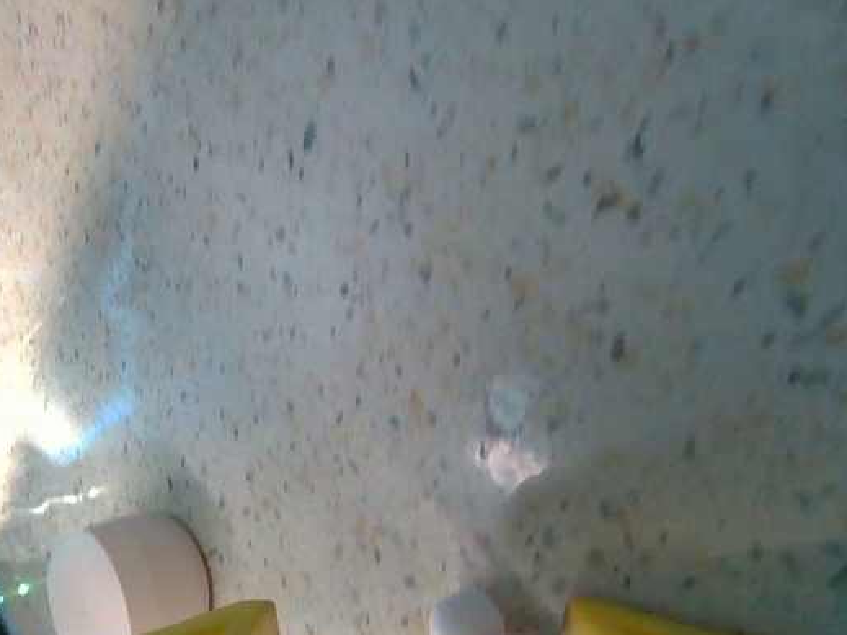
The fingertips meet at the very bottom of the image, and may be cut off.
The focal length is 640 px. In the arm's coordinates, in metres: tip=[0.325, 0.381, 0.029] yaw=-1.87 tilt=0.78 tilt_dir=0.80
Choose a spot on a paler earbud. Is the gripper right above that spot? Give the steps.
Paler earbud: pixel (467, 624)
Going straight down, the gripper lands at: (460, 609)
Error right in the image ≈ 0.002 m
Error up in the image ≈ -0.003 m
Image right, in the arm's axes = (cos(yaw), sin(yaw)) = (cos(-1.87), sin(-1.87)) = (-0.295, -0.956)
Image up, in the arm's axes = (-sin(yaw), cos(yaw)) = (0.956, -0.295)
Move = error right × image right + error up × image up = 0.002 × (-0.295, -0.956) + (-0.003) × (0.956, -0.295) = (-0.003, -0.001) m
New position = tip + move = (0.325, 0.381) + (-0.003, -0.001) = (0.322, 0.380) m
Distance to move = √((-0.003)² + (-0.001)²) = 0.003 m
Lined up (within 0.02 m)? 0.003 < 0.02, so yes
